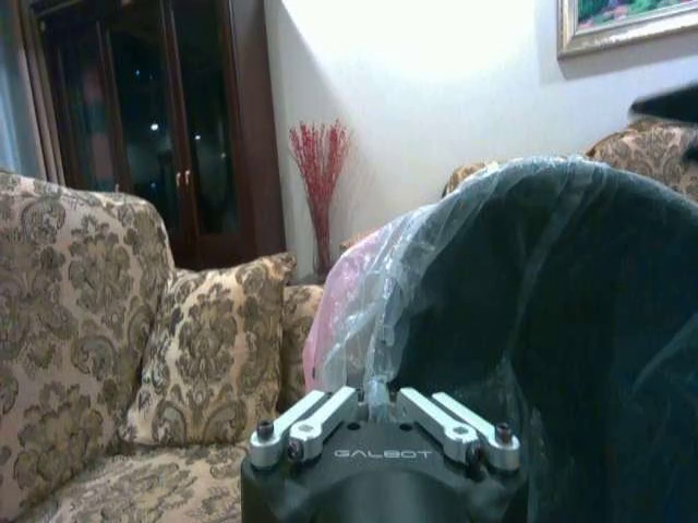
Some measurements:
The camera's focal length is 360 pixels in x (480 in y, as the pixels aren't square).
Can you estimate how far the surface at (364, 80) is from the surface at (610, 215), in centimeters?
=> 220.6 cm
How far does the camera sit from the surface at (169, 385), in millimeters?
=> 900 mm
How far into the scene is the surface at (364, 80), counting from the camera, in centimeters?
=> 225.0 cm
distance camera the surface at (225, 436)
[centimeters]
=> 83.4 cm
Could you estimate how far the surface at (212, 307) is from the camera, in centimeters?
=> 94.4 cm
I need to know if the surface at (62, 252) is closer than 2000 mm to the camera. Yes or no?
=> yes
